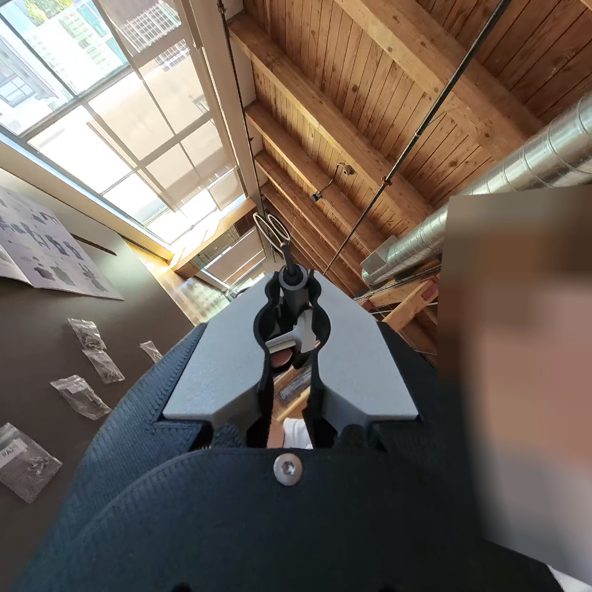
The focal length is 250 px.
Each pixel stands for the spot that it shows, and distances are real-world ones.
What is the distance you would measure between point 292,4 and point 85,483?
388.8 centimetres

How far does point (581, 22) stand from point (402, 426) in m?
2.382

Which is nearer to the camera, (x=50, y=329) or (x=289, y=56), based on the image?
(x=50, y=329)

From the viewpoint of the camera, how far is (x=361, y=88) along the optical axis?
2.558m

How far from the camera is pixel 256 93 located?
13.697 feet

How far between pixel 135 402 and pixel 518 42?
8.309 feet

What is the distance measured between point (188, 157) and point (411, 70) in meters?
4.108

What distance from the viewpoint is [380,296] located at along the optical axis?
14.625 feet

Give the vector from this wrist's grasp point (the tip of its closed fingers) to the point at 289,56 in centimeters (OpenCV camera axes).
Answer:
(-7.3, -291.0, 287.7)

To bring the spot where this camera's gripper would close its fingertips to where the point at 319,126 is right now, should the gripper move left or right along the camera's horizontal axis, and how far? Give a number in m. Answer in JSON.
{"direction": "right", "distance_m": 0.287}

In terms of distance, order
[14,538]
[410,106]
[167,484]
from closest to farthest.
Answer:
[167,484] < [14,538] < [410,106]

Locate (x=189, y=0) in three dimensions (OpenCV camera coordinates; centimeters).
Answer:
(-114.6, -318.5, 268.0)

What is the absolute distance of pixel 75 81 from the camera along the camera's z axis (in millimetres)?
2807

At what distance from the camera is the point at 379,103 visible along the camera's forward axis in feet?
8.236

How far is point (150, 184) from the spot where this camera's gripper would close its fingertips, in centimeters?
546.8

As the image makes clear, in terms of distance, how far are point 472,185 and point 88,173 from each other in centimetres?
484.1

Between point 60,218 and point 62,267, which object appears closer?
point 62,267

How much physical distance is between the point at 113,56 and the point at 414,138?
3522 millimetres

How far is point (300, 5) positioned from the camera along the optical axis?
244.9cm

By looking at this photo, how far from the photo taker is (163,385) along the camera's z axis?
0.234ft

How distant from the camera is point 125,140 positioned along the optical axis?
11.993 ft

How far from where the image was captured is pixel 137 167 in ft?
13.467

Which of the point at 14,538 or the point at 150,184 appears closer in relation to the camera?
the point at 14,538

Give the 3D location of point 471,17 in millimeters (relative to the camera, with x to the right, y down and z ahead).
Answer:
(1117, -1778, 1583)

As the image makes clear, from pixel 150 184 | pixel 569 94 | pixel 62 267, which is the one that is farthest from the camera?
pixel 150 184

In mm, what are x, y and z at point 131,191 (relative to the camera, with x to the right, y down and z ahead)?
(-2922, -1857, 4420)

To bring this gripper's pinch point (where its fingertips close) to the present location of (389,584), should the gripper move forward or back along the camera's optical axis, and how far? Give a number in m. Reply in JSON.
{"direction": "back", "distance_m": 0.115}
